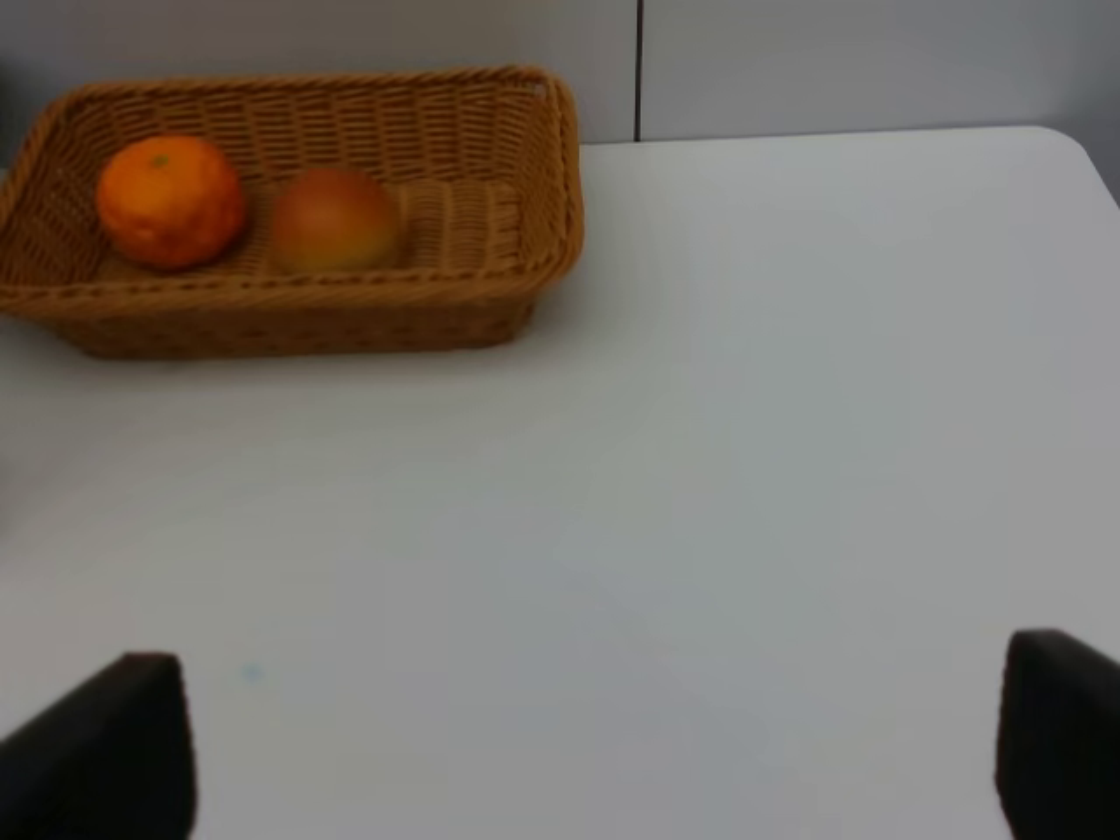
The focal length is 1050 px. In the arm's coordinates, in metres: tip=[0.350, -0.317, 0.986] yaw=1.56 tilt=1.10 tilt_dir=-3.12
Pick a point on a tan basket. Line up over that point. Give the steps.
Tan basket: pixel (557, 184)
Spot straight below the gripper: below the picture
Error right in the picture ≈ -0.014 m
Error up in the picture ≈ 0.375 m
Picture right, in the arm's axes = (cos(yaw), sin(yaw)) = (cos(1.56), sin(1.56)) = (0.011, 1.000)
Picture up, in the arm's axes = (-sin(yaw), cos(yaw)) = (-1.000, 0.011)
Move = error right · picture right + error up · picture up = -0.014 · (0.011, 1.000) + 0.375 · (-1.000, 0.011) = (-0.375, -0.010) m
New position = tip + move = (0.350, -0.317) + (-0.375, -0.010) = (-0.025, -0.327) m
Length of the move = √((-0.375)² + (-0.010)²) = 0.375 m
Lined up before the move (within 0.02 m)? 0.375 ≥ 0.02, so no
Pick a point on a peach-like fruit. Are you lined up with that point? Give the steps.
Peach-like fruit: pixel (333, 217)
Spot straight below the gripper: below the picture
Error right in the picture ≈ -0.122 m
Error up in the picture ≈ 0.355 m
Picture right, in the arm's axes = (cos(yaw), sin(yaw)) = (cos(1.56), sin(1.56)) = (0.011, 1.000)
Picture up, in the arm's axes = (-sin(yaw), cos(yaw)) = (-1.000, 0.011)
Move = error right · picture right + error up · picture up = -0.122 · (0.011, 1.000) + 0.355 · (-1.000, 0.011) = (-0.356, -0.118) m
New position = tip + move = (0.350, -0.317) + (-0.356, -0.118) = (-0.006, -0.435) m
Length of the move = √((-0.356)² + (-0.118)²) = 0.375 m
Lined up (within 0.02 m)? 0.375 ≥ 0.02, so no
